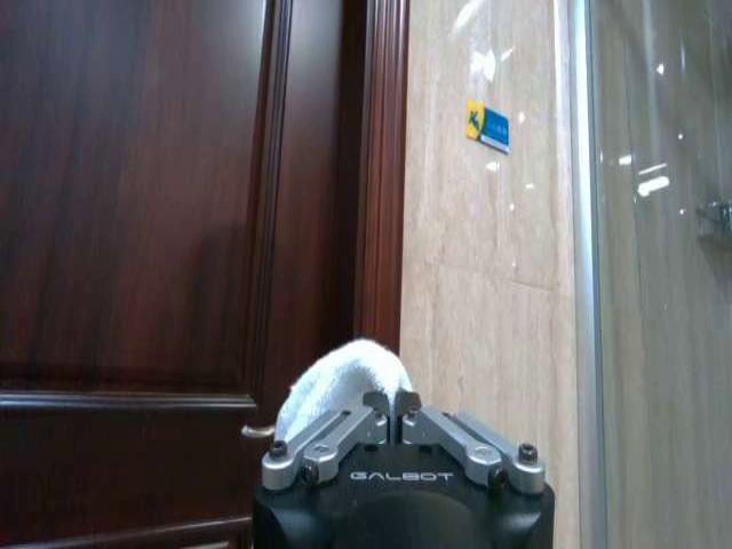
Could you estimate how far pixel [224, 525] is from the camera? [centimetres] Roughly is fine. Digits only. 57
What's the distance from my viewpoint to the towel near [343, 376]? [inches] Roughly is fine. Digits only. 8
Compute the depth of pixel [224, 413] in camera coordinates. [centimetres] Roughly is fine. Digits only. 58
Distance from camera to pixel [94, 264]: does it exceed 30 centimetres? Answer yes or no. Yes.
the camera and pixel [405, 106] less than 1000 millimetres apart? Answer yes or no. Yes.
